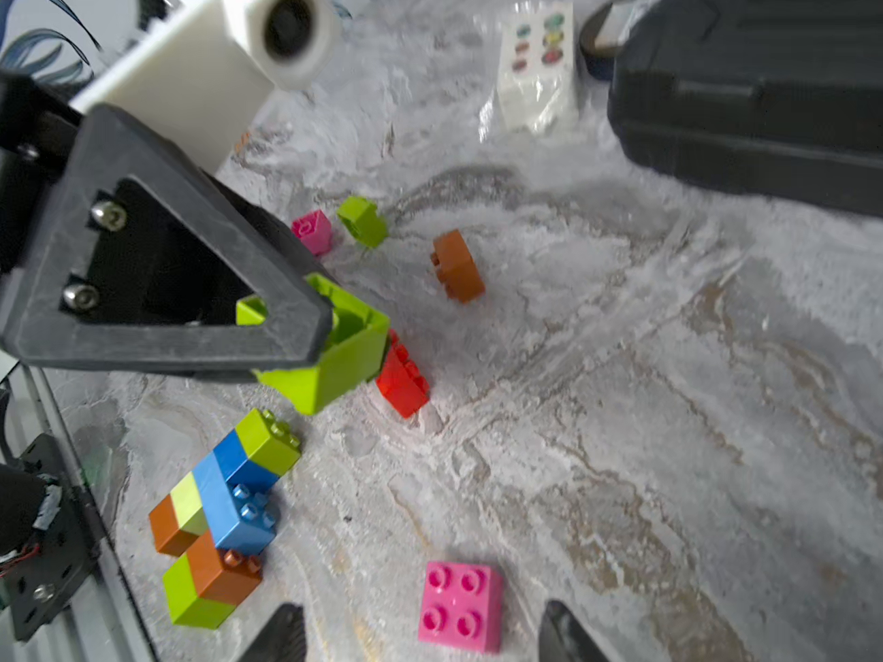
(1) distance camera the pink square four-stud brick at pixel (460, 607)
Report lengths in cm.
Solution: 20.1 centimeters, roughly.
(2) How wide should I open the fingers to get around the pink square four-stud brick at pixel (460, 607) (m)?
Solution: About 0.036 meters, judging by the image.
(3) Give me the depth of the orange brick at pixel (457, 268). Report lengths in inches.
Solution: It's roughly 11.4 inches from the lens.
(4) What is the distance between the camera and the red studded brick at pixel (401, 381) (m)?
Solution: The camera is 0.266 meters from the red studded brick at pixel (401, 381).
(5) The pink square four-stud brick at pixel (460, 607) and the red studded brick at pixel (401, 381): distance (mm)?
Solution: About 116 millimeters.
